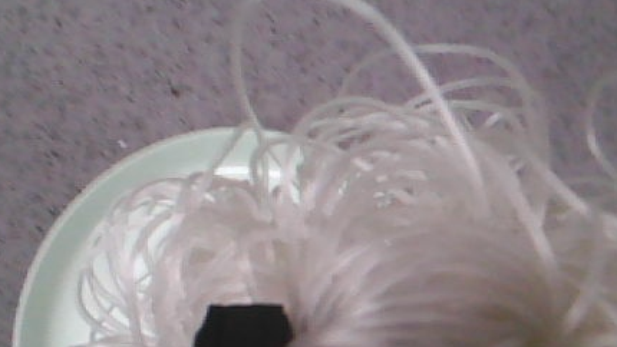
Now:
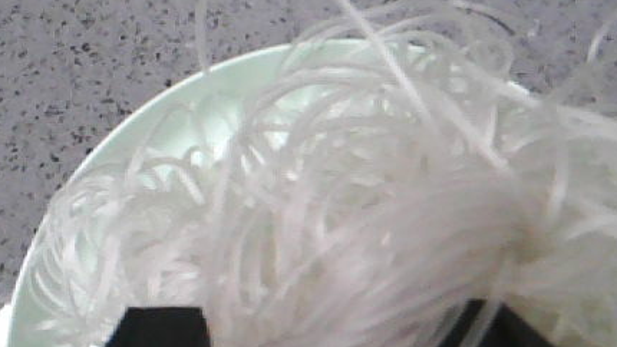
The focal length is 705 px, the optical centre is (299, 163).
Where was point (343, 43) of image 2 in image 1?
[214, 135]
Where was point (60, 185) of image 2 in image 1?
[42, 243]
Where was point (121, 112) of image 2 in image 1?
[79, 193]
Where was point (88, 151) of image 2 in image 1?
[59, 220]
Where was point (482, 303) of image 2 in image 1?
on the gripper
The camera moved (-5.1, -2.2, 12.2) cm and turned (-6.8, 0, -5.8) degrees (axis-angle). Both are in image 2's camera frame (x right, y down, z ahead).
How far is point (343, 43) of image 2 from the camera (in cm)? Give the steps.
In image 1: (214, 135)
Lens distortion: small
Without the rotation = (214, 135) rotated by (6.8, 0, 5.8) degrees = (221, 42)
Disparity in x = 221 - 343 = -122 px
Pixels from centre = 221 - 299 = -78 px
Depth = (focal length * move right - pixels from centre * move ahead) / disparity = (705 * (-5.1) - (-78) * 12.2) / (-122) = (-3595.5 - (-951.6)) / (-122) = -2643.9 / (-122) = 21.7 cm
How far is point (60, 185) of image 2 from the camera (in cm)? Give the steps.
In image 1: (42, 243)
Lens distortion: small
Without the rotation = (42, 243) rotated by (6.8, 0, 5.8) degrees = (41, 133)
Disparity in y = 133 - 185 = -52 px
Pixels from centre = 133 - 163 = -30 px
Depth = (focal length * move down - pixels from centre * move ahead) / disparity = (705 * (-2.2) - (-30) * 12.2) / (-52) = (-1551 - (-366)) / (-52) = -1185 / (-52) = 22.8 cm
